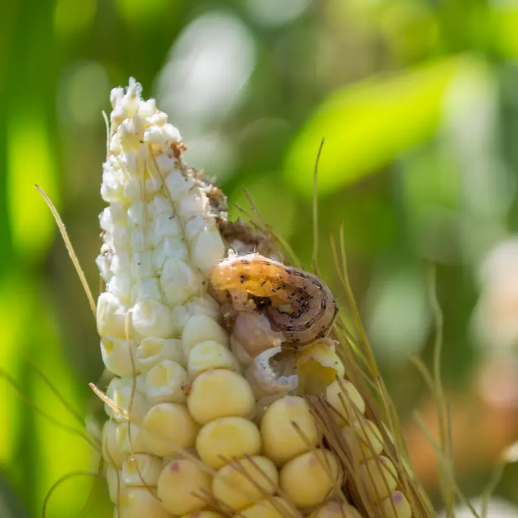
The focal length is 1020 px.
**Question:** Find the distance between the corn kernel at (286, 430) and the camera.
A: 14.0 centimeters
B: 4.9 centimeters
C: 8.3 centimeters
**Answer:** A

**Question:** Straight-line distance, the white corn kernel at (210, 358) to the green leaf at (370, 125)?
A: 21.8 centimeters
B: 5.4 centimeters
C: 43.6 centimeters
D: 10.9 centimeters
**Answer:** A

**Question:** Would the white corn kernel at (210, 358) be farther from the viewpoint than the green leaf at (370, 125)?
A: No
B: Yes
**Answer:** A

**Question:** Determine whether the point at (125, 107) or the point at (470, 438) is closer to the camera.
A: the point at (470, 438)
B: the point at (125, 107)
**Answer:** B

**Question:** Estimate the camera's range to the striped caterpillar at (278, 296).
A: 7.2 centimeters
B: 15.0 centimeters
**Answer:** B

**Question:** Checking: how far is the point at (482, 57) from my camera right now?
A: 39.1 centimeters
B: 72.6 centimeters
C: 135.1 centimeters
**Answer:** A

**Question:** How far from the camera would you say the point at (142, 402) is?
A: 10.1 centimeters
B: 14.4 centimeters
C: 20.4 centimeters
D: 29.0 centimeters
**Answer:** B

